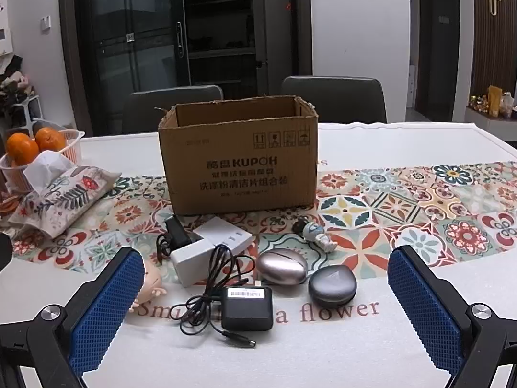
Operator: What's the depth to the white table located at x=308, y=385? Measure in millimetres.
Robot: ~211 mm
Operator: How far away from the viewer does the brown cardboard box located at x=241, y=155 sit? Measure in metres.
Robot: ~0.420 m
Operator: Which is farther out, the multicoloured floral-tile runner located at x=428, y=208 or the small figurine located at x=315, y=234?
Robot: the multicoloured floral-tile runner
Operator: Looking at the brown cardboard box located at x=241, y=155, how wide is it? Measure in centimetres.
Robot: ~22.6 cm
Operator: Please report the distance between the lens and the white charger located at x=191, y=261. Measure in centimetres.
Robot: ~32.0 cm
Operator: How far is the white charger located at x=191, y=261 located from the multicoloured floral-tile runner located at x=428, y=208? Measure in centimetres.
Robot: ~38.6 cm
